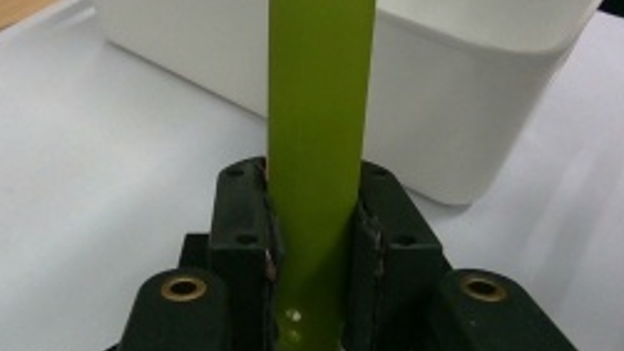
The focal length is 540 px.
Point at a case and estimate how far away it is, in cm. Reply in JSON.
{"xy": [321, 123], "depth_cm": 8.3}
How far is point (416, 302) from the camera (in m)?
0.078
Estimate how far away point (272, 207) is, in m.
0.091
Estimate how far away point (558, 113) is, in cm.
31.0
